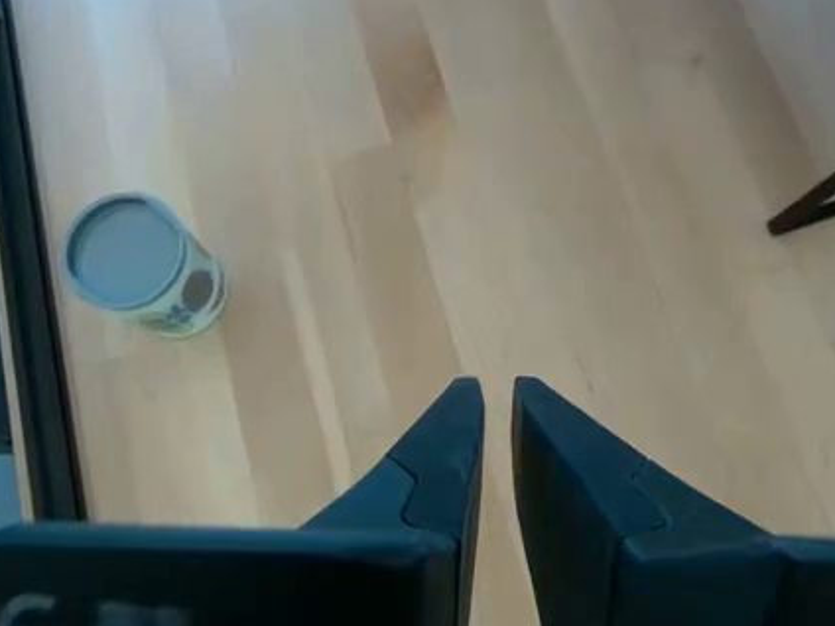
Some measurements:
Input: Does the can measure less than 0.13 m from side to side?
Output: Yes
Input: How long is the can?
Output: It's about 0.097 m long.
